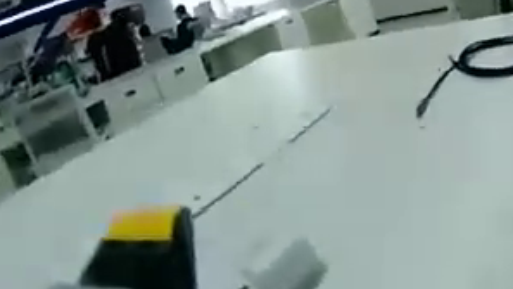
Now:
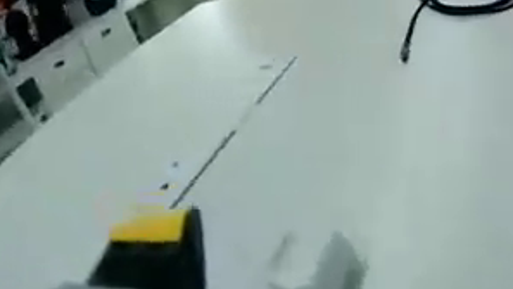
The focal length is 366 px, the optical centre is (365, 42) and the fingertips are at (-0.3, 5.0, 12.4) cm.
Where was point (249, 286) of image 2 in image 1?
[233, 280]
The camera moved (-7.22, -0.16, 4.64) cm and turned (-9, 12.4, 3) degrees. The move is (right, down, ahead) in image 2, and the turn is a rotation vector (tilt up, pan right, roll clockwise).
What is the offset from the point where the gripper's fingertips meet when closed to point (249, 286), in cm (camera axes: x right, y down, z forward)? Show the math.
Same point in image 1: (233, 280)
Lens distortion: significant, but it mostly cancels in the depth
Without the rotation = (233, 280) rotated by (9, -12.4, -3) degrees = (163, 232)
Disparity in x = 163 − 249 = -86 px
Pixels from centre = 163 − 365 = -202 px
Depth = (focal length × move right − pixels from centre × move ahead) ÷ disparity = (366 × (-7.22) − (-202) × 4.64) ÷ (-86) = (-2642.52 − (-937.28)) ÷ (-86) = -1705.24 ÷ (-86) = 19.8 cm
Right of the camera ≈ -7.8 cm
Down from the camera ≈ 16.5 cm
From the fingertips = (right, down, depth) − fingertips = (-7.8, 16.5, 19.8) − (-0.3, 5.0, 12.4) = (-7.5, 11.5, 7.4) cm
Between the fingers? no
